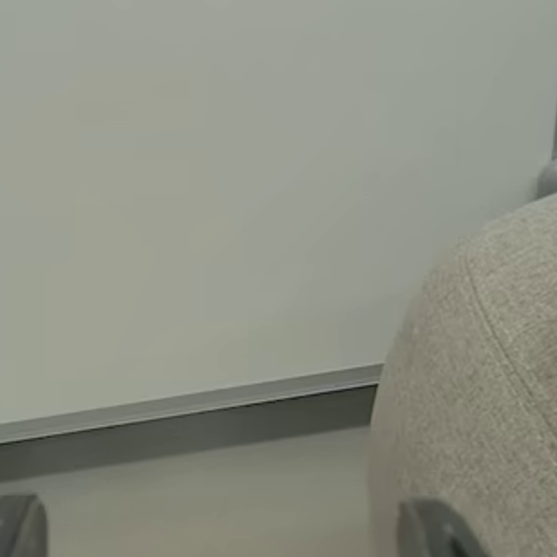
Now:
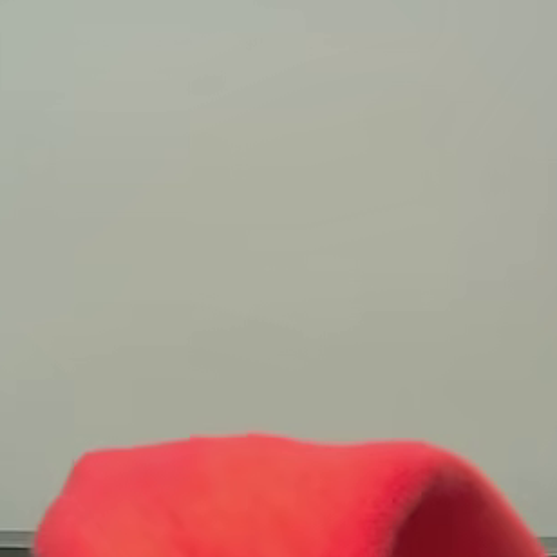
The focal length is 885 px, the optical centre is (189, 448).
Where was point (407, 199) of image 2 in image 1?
[4, 72]
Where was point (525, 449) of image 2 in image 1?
[163, 310]
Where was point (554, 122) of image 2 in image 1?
out of view
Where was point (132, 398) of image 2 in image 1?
out of view
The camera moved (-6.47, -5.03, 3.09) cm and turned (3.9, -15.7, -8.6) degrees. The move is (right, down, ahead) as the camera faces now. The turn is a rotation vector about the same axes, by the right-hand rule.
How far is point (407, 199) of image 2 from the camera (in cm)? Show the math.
Match in image 1: (4, 72)
Lens distortion: small
Without the rotation = (4, 72) rotated by (-3.9, 15.7, 8.6) degrees = (302, 140)
Parallax in x = 302 − 407 = -105 px
Pixels from centre = 302 − 189 = 113 px
Depth = (focal length × move right − pixels from centre × move ahead) ÷ parallax = (885 × (-6.47) − 113 × 3.09) ÷ (-105) = (-5725.95 − 349.17) ÷ (-105) = -6075.12 ÷ (-105) = 57.9 cm
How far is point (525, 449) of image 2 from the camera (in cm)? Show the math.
Match in image 1: (163, 310)
Lens distortion: small
Without the rotation = (163, 310) rotated by (-3.9, 15.7, 8.6) degrees = (426, 384)
Parallax in x = 426 − 525 = -99 px
Pixels from centre = 426 − 189 = 237 px
Depth = (focal length × move right − pixels from centre × move ahead) ÷ parallax = (885 × (-6.47) − 237 × 3.09) ÷ (-99) = (-5725.95 − 732.33) ÷ (-99) = -6458.28 ÷ (-99) = 65.2 cm
